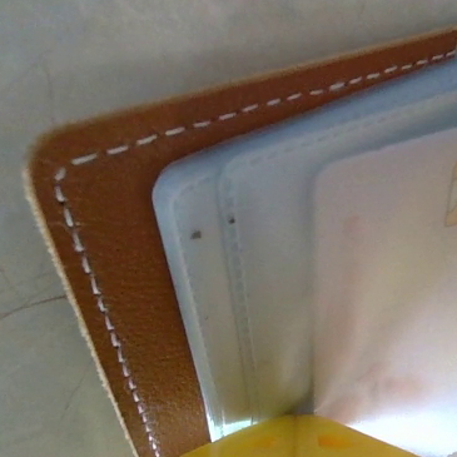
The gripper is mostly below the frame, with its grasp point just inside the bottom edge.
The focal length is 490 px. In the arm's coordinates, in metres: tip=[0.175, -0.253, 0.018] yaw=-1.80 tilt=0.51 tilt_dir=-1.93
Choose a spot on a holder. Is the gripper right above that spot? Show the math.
Holder: at (104, 292)
Spot straight below the gripper: (277, 419)
Gap right in the image ≈ -0.026 m
Gap up in the image ≈ 0.042 m
Image right, in the arm's axes = (cos(yaw), sin(yaw)) = (cos(-1.80), sin(-1.80)) = (-0.227, -0.974)
Image up, in the arm's axes = (-sin(yaw), cos(yaw)) = (0.974, -0.227)
Move = gap right · image right + gap up · image up = -0.026 · (-0.227, -0.974) + 0.042 · (0.974, -0.227) = (0.047, 0.016) m
Goal = tip + move = (0.175, -0.253) + (0.047, 0.016) = (0.222, -0.237) m
Distance to move = √(0.047² + 0.016²) = 0.050 m
Lined up (within 0.02 m)? 0.050 ≥ 0.02, so no
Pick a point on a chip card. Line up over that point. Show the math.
Chip card: at (423, 279)
Spot straight below the gripper: (277, 419)
Gap right in the image ≈ 0.022 m
Gap up in the image ≈ 0.032 m
Image right, in the arm's axes = (cos(yaw), sin(yaw)) = (cos(-1.80), sin(-1.80)) = (-0.227, -0.974)
Image up, in the arm's axes = (-sin(yaw), cos(yaw)) = (0.974, -0.227)
Move = gap right · image right + gap up · image up = 0.022 · (-0.227, -0.974) + 0.032 · (0.974, -0.227) = (0.026, -0.029) m
Goal = tip + move = (0.175, -0.253) + (0.026, -0.029) = (0.201, -0.282) m
Distance to move = √(0.026² + (-0.029)²) = 0.039 m
Lined up before the move (within 0.02 m)? 0.039 ≥ 0.02, so no
